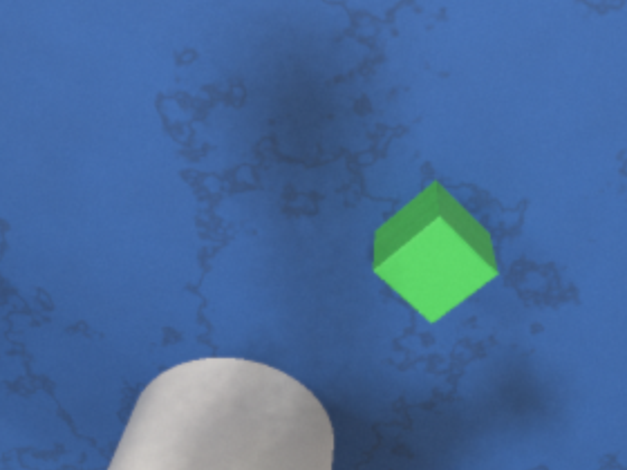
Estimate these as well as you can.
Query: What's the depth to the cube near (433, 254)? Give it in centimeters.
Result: The camera is separated from the cube near (433, 254) by 23.0 cm.
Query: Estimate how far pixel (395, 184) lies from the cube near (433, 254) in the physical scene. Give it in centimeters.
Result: The cube near (433, 254) and pixel (395, 184) are 3.1 cm apart.
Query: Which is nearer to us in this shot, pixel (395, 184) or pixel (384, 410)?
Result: Between pixel (395, 184) and pixel (384, 410), the one more in the foreground is pixel (395, 184).
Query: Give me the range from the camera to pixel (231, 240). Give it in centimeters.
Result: The depth of pixel (231, 240) is 26.7 cm.
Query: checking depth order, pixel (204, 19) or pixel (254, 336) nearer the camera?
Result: In the depth comparison of pixel (204, 19) and pixel (254, 336), the closer one is pixel (204, 19).
